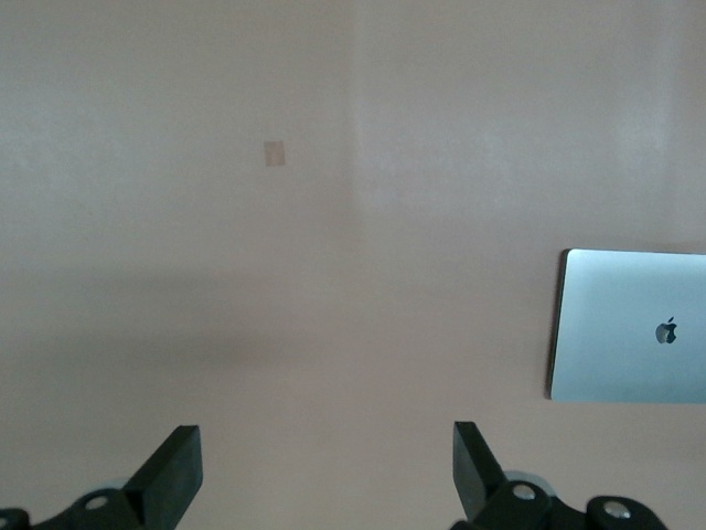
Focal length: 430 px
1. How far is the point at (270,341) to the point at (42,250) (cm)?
29.7
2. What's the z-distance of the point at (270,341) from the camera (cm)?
54.9
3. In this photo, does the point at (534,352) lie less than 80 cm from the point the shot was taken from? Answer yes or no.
Yes.
